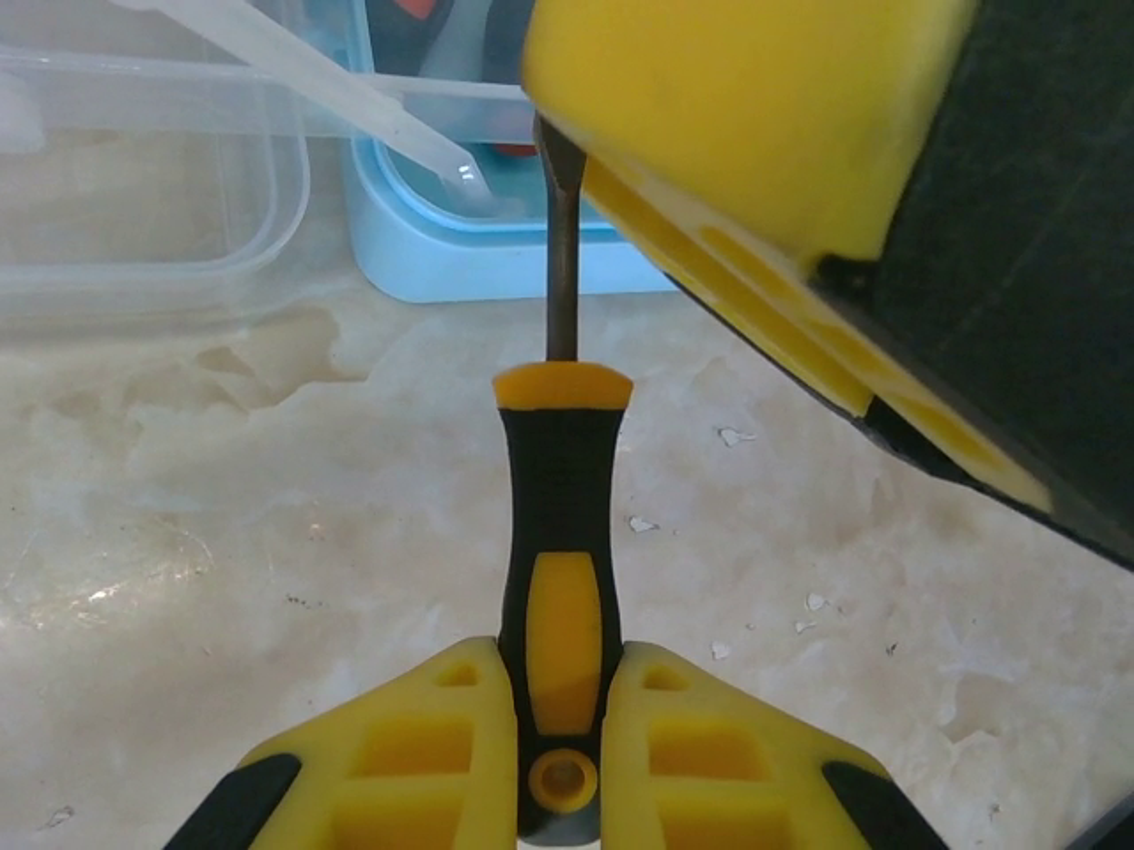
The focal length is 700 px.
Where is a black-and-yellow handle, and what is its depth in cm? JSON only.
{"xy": [560, 408], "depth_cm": 8.3}
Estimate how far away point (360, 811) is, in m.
0.06
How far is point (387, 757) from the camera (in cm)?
7.2
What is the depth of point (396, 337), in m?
0.22
